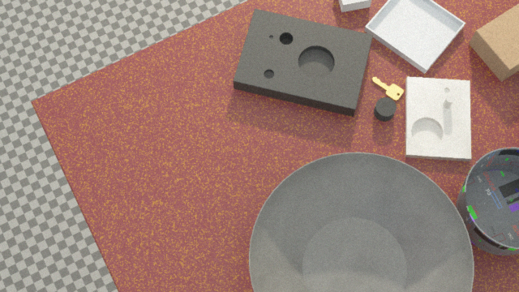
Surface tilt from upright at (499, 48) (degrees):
89
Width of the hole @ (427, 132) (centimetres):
4.1
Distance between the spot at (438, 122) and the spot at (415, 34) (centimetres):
13.2
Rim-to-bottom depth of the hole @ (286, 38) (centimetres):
1.8
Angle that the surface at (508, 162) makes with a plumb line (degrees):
6
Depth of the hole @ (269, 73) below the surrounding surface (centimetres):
0.6
